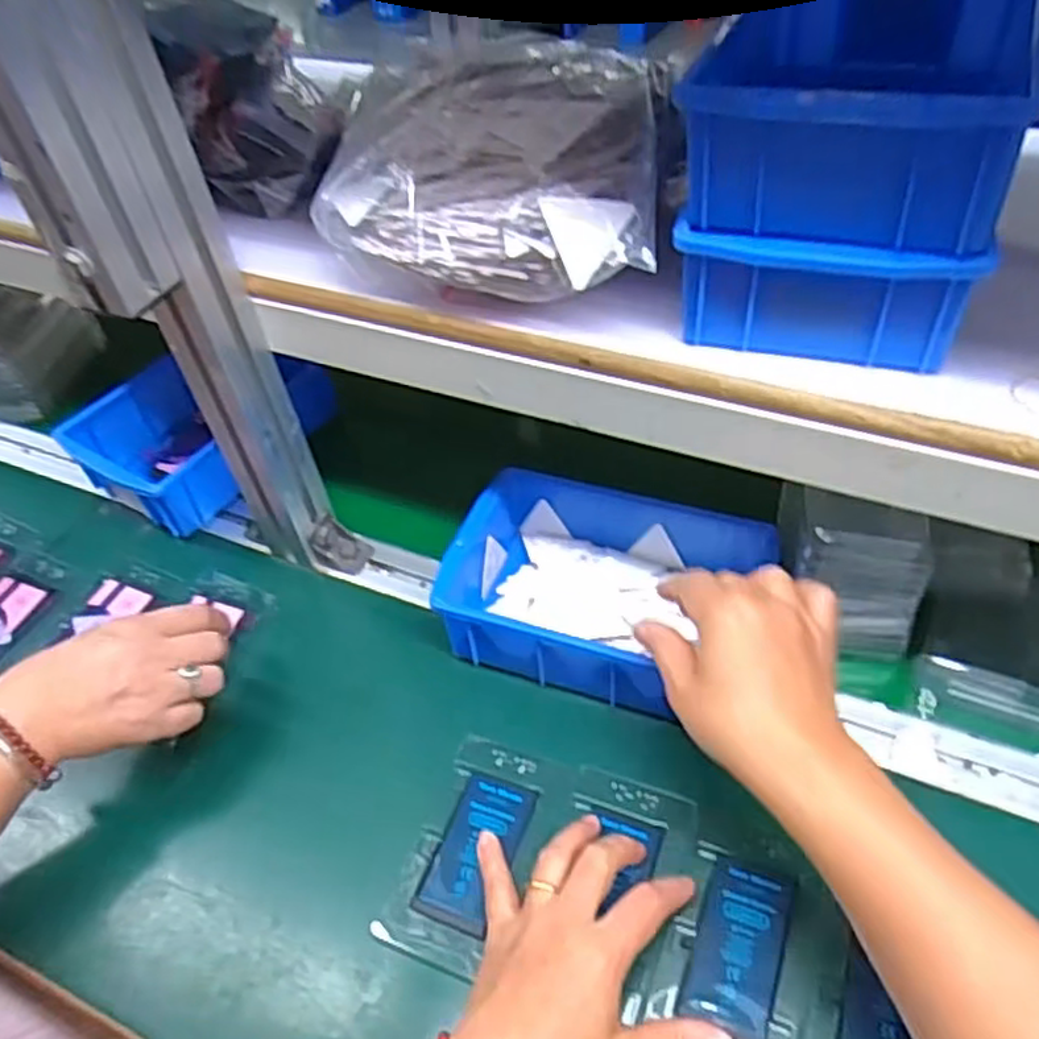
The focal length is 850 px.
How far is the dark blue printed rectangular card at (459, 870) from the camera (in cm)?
49.1
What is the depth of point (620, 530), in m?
0.544
